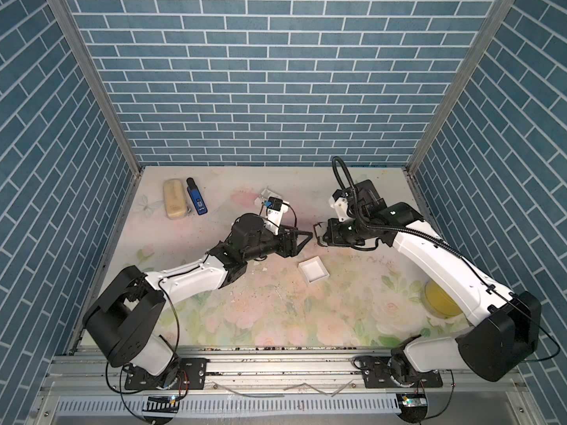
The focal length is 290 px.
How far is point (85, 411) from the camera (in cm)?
70.6
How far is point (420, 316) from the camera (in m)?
0.86
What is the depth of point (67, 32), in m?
0.82
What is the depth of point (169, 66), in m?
0.93
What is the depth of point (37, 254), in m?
0.72
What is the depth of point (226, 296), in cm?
88.9
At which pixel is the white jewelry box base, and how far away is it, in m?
(313, 269), 0.946 m
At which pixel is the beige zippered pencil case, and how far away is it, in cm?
(175, 207), 105.1 cm
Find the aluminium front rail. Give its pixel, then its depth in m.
(267, 382), 0.744 m
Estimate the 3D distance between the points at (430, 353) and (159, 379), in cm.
57.4
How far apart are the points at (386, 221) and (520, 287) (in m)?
0.51
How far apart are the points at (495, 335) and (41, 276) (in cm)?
94.8
